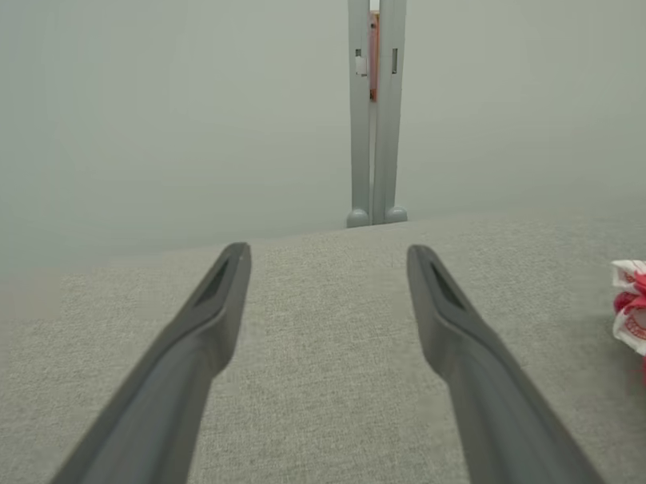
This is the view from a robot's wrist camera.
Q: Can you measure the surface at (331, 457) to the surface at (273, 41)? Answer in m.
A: About 0.536 m, straight-line.
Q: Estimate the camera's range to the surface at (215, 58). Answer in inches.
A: About 21.5 in.
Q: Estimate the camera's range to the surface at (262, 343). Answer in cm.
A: It's roughly 24.4 cm from the lens.
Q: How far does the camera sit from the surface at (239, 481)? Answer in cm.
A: It's about 17.3 cm away.
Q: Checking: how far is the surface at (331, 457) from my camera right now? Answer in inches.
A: It's about 7.1 in away.
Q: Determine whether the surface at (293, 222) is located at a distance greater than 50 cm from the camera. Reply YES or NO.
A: YES.
